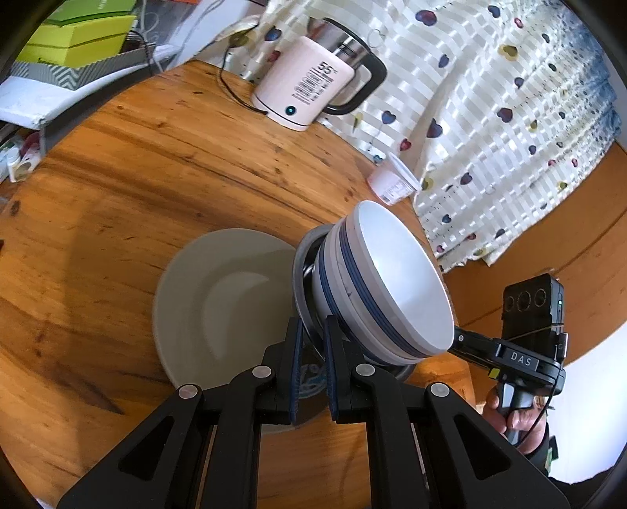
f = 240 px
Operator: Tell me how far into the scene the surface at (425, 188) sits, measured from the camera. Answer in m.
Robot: 0.796
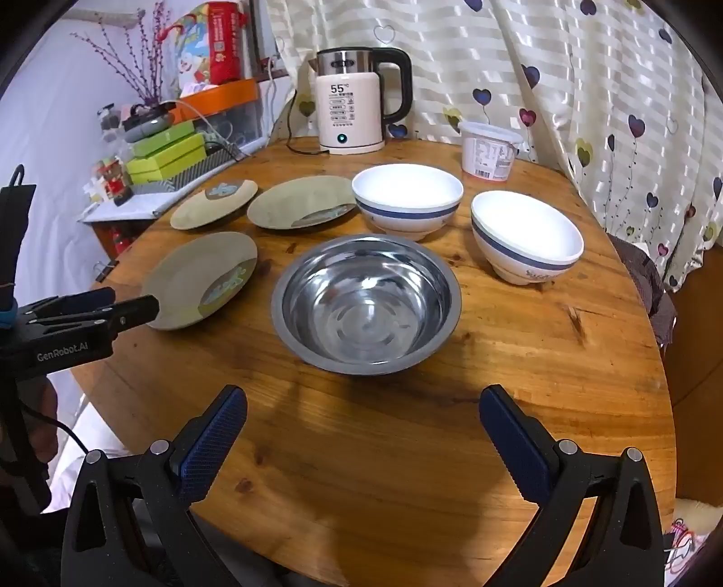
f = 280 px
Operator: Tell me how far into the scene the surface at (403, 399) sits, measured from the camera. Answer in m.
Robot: 0.173
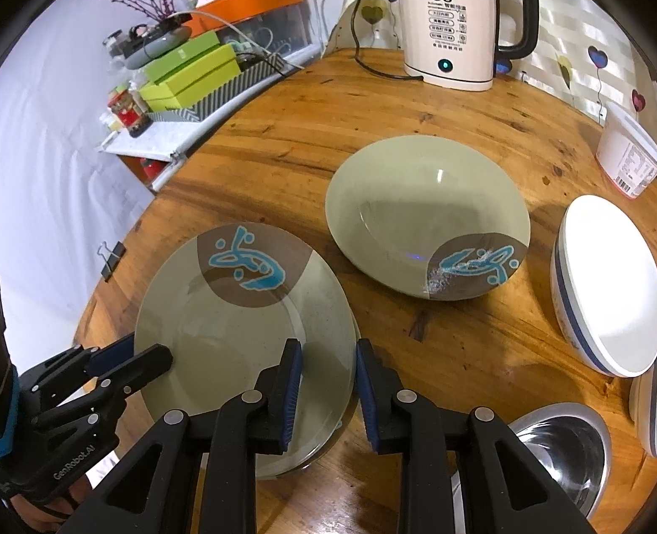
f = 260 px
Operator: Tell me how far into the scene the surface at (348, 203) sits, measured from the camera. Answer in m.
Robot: 0.180
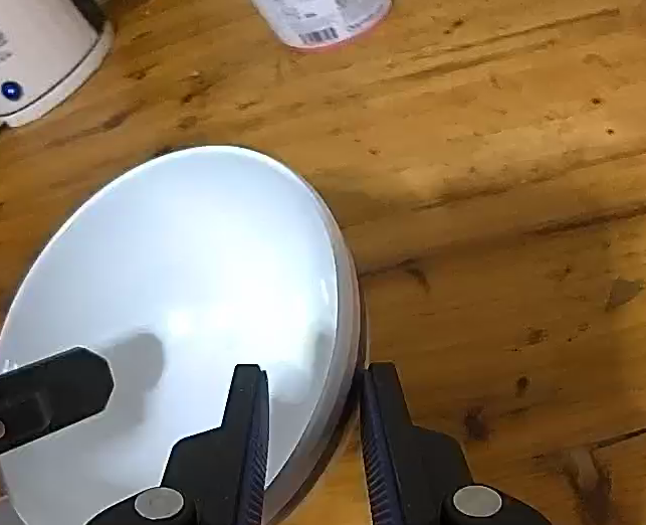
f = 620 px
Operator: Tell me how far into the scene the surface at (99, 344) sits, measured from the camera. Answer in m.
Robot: 0.180
